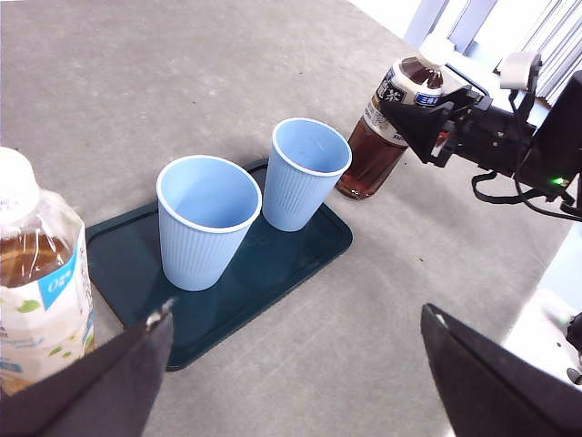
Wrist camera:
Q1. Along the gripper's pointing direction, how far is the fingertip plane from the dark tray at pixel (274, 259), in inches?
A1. 11.6 inches more.

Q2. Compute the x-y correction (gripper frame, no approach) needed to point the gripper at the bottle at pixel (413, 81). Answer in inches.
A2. Aligning the claw with the bottle at pixel (413, 81) in the tool frame takes 4.5 inches right and 2.2 inches up.

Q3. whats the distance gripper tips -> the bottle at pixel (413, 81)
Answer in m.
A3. The fingertips are 0.356 meters from the bottle at pixel (413, 81).

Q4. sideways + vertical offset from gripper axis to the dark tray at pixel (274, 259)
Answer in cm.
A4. The sideways and vertical offset from the gripper's axis to the dark tray at pixel (274, 259) is 2.7 centimeters left and 12.5 centimeters down.

